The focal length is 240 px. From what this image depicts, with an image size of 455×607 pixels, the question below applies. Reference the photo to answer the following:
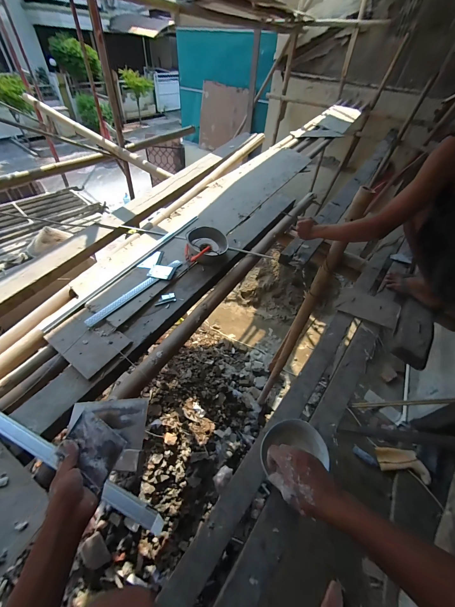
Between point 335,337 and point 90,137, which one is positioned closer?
point 335,337

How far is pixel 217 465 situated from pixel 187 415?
0.486m

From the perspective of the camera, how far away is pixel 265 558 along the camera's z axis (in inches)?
20.51

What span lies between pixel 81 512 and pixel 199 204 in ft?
4.380

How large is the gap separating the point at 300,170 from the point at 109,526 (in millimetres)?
3049

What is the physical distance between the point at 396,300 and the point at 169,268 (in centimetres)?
98.8

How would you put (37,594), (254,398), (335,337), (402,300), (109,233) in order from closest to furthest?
(37,594), (335,337), (402,300), (109,233), (254,398)

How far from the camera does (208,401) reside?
2.245 meters

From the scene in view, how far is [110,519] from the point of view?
173.6 cm

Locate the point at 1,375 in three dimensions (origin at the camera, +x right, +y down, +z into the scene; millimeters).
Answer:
(-746, 238, 786)

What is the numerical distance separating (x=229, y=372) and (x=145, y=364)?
6.850 ft

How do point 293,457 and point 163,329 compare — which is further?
point 163,329

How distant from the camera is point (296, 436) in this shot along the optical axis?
647 mm

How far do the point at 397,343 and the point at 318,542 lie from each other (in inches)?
76.31

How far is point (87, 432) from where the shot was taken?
17.65 inches

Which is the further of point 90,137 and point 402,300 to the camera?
point 90,137

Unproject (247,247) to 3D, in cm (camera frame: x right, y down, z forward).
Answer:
(10.6, -29.1, 123.5)

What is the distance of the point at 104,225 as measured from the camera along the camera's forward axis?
1.239 m

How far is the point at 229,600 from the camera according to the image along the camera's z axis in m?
0.477

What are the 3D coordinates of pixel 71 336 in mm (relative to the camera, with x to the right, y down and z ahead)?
(-548, 114, 835)

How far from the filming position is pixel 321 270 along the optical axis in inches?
53.32

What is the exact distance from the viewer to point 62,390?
751mm

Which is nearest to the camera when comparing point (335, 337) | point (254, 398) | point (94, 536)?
point (335, 337)
